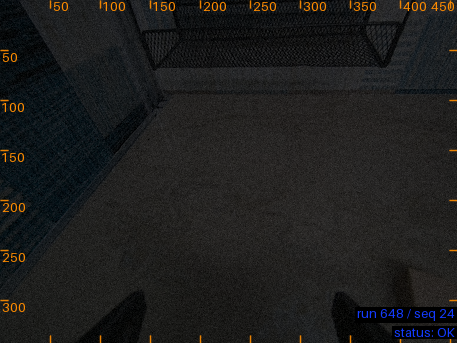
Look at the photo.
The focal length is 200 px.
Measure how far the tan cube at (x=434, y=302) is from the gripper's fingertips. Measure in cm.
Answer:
approximately 13.9 centimeters
